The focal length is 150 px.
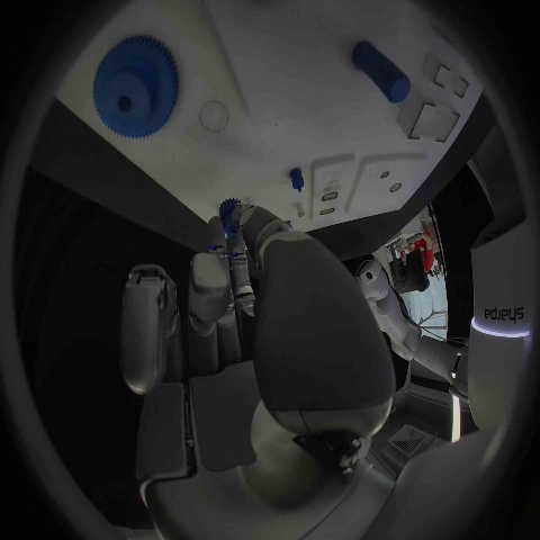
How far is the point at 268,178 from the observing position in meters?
0.167

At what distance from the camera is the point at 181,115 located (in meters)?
0.082

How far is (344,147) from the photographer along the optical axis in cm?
13.3

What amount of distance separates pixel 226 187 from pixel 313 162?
0.104 meters

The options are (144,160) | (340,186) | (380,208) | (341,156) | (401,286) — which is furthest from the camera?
(401,286)

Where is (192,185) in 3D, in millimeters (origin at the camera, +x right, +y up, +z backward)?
(-84, 78, -150)

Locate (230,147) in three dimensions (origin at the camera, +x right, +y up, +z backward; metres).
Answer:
(-0.034, 0.092, -0.121)

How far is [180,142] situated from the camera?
0.334ft

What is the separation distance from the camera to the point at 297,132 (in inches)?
4.59

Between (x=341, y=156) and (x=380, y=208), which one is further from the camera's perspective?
(x=380, y=208)

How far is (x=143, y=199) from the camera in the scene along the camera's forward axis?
0.146 m

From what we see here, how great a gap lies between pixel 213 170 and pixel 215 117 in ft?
0.169

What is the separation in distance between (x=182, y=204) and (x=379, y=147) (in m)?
0.256

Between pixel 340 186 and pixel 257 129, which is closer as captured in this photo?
pixel 257 129

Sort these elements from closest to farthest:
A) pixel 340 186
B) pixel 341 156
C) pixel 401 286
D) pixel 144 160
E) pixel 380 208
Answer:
1. pixel 144 160
2. pixel 341 156
3. pixel 340 186
4. pixel 380 208
5. pixel 401 286

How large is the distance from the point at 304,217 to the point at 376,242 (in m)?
0.414

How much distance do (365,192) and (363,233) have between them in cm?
22.4

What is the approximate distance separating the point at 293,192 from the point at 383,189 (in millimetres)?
153

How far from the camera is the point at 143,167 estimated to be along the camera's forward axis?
108 mm

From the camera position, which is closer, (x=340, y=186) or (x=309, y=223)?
(x=340, y=186)

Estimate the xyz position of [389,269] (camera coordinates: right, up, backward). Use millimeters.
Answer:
(1308, 4, -1284)

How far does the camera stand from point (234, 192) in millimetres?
178

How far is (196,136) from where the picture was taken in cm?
10.2
